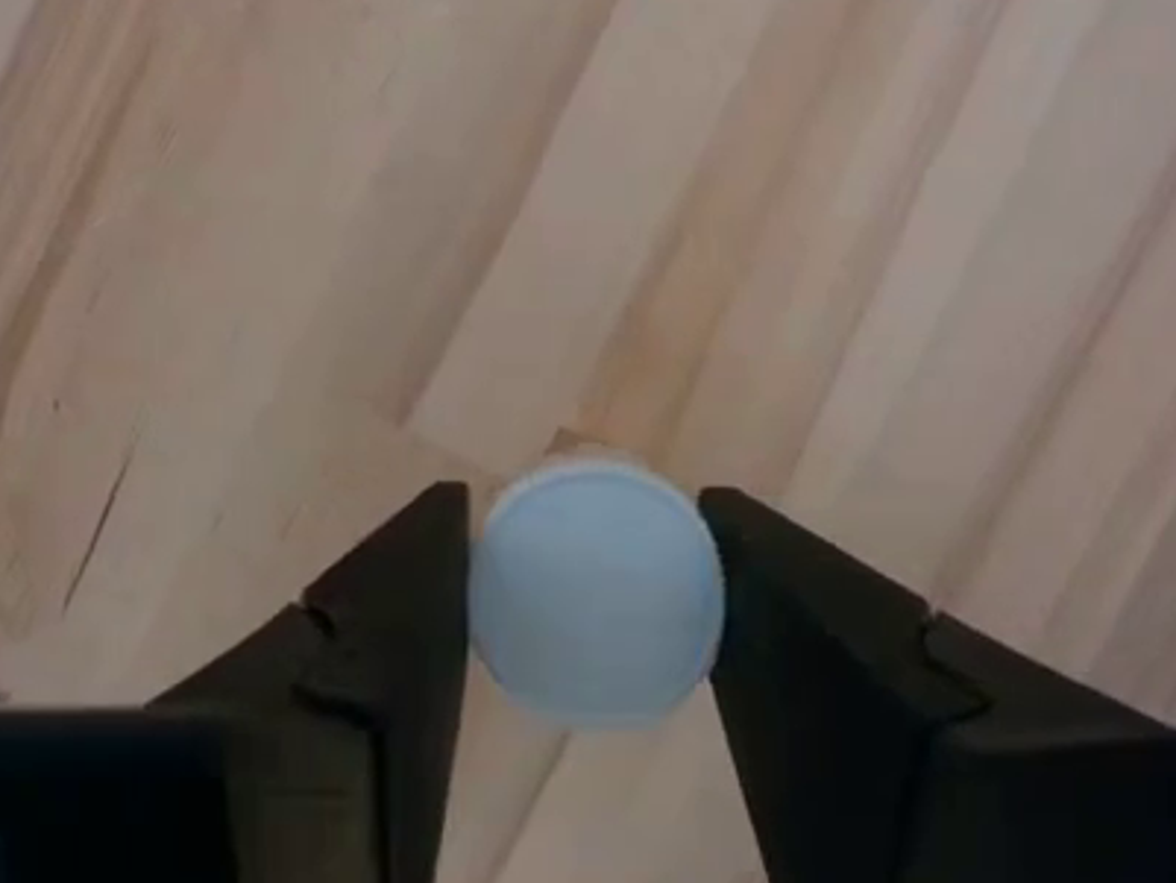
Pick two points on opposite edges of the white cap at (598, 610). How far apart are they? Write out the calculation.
Physical span ≈ 2.7 cm
Edge pixels: (598, 447), (598, 726)
Span in pixels = 726 - 447 = 279 px
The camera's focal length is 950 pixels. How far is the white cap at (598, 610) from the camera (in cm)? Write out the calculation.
Distance = focal length × physical span / span in pixels = 950 × 2.7 / 279 = 9.2 cm
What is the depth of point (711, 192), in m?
0.15
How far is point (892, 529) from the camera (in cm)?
15.1
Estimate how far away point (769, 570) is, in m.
0.08
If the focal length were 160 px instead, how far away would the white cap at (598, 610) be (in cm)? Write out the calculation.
Distance = focal length × physical span / span in pixels = 160 × 2.7 / 279 = 1.5 cm
